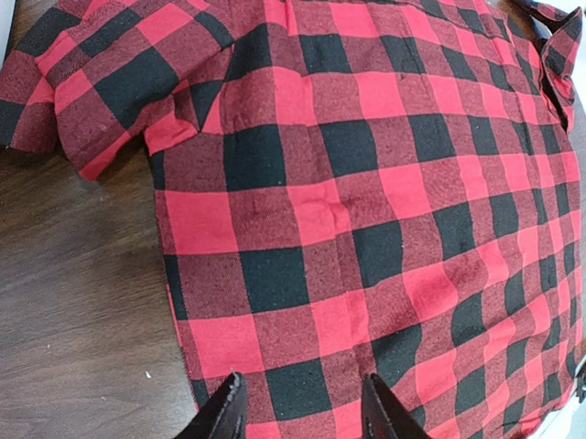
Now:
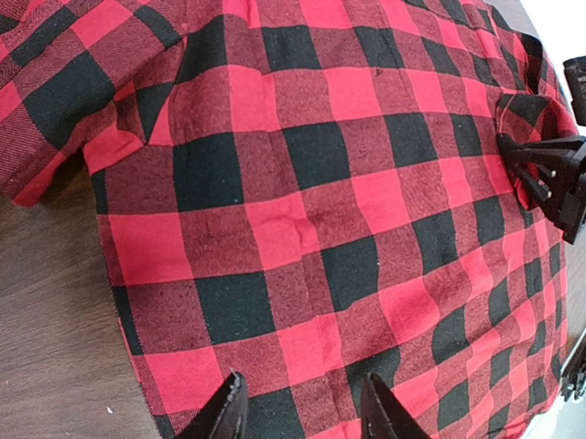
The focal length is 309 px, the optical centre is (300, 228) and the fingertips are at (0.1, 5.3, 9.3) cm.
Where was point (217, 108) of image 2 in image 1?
[264, 103]
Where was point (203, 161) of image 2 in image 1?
[251, 148]
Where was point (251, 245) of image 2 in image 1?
[292, 222]
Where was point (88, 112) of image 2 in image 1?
[154, 98]
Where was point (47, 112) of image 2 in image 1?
[117, 96]
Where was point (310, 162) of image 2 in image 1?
[343, 153]
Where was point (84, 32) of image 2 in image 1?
[149, 31]
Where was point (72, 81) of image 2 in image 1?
[141, 71]
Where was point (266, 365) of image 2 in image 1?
[300, 335]
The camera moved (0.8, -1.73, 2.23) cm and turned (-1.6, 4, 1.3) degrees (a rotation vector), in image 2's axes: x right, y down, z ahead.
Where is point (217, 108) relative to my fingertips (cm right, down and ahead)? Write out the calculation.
Match in image 1: (264, 103)
Lens distortion: too large to triangulate
Depth ≈ 15.3 cm
Right of the camera ≈ -4.5 cm
Down from the camera ≈ -6.5 cm
From the fingertips = (right, down, depth) − fingertips = (-4.5, -6.5, 15.3) − (0.1, 5.3, 9.3) = (-4.6, -11.8, 6.0) cm
Would closing now pinch that exact spot? no
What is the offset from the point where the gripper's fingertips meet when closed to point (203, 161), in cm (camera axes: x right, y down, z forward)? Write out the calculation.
Match in image 1: (251, 148)
Lens distortion: too large to triangulate
Depth ≈ 15.6 cm
Right of the camera ≈ -5.2 cm
Down from the camera ≈ -3.6 cm
From the fingertips = (right, down, depth) − fingertips = (-5.2, -3.6, 15.6) − (0.1, 5.3, 9.3) = (-5.3, -8.9, 6.3) cm
Would closing now pinch that exact spot? no
